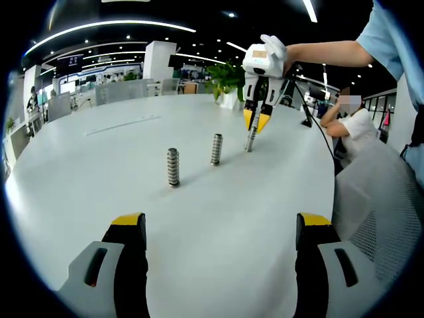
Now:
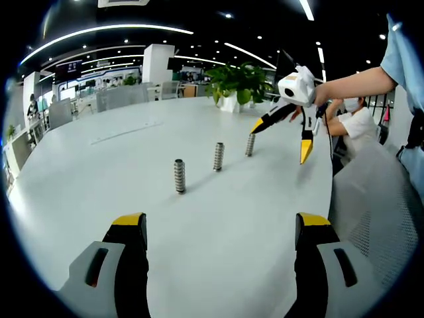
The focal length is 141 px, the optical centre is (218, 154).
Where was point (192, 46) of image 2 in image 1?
[194, 45]
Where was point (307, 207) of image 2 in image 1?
[307, 207]
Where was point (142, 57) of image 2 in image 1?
[143, 54]
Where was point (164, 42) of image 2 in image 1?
[166, 39]
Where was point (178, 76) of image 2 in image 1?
[179, 74]
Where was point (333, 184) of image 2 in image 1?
[335, 184]
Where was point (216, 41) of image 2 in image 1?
[218, 40]
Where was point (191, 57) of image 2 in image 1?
[192, 55]
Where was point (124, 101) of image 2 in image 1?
[124, 96]
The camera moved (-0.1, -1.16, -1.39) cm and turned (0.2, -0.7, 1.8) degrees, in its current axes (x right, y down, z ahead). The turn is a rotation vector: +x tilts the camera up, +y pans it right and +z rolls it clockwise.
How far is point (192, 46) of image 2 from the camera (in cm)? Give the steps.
Same point in image 1: (194, 45)
Lens distortion: too large to triangulate
Depth by eye ~ 450.8 cm
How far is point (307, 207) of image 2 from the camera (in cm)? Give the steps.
Same point in image 1: (307, 207)
Lens distortion: too large to triangulate
Depth by eye ~ 19.6 cm
